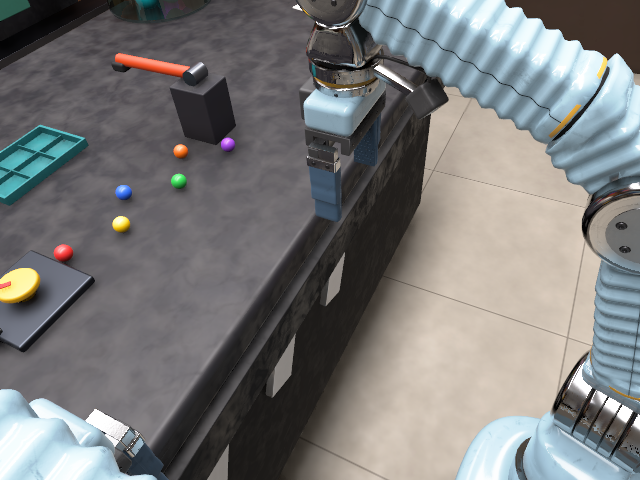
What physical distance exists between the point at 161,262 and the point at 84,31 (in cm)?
93.1

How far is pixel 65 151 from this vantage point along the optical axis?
899 millimetres

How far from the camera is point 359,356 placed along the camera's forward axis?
4.726 feet

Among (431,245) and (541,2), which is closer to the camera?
(431,245)

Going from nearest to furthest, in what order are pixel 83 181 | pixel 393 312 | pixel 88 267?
pixel 88 267 → pixel 83 181 → pixel 393 312

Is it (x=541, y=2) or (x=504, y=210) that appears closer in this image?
(x=504, y=210)

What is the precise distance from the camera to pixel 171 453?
0.56 m

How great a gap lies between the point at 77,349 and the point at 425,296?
1.15 m

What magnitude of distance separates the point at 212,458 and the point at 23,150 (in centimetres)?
69.7

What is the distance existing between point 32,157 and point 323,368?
80.3 cm

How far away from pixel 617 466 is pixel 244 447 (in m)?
0.60

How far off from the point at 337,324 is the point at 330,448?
0.33 m

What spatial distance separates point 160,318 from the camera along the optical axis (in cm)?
65.0

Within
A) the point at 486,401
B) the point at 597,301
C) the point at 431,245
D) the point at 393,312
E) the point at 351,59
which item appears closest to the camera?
the point at 351,59

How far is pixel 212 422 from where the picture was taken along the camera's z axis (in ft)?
2.00

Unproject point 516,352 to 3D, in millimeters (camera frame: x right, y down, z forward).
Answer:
(573, 328, 1418)

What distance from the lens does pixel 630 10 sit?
88.60 inches

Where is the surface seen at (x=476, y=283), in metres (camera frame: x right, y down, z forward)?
(0.514, 0.143, 1.597)

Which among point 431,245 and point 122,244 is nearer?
point 122,244

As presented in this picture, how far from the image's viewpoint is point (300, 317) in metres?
0.78

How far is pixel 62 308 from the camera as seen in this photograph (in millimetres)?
658

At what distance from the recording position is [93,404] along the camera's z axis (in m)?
0.57

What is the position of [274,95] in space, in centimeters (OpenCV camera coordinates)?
(-9.6, -30.4, 102.4)
